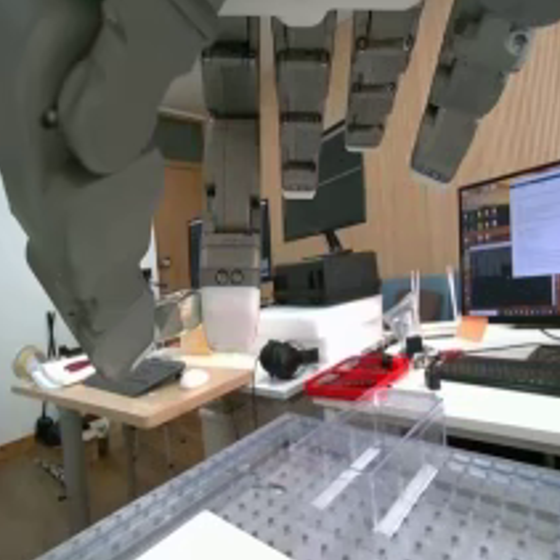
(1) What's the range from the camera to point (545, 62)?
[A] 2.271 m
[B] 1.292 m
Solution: A
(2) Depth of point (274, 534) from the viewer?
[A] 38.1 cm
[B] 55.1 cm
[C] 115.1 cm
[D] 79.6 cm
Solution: A
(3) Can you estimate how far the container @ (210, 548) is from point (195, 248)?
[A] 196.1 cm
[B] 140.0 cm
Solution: A
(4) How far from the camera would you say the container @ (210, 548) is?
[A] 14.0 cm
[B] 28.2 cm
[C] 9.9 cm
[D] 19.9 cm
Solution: B
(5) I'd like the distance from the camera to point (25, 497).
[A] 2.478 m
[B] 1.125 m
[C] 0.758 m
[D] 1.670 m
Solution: A
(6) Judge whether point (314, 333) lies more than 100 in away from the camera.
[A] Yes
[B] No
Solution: B
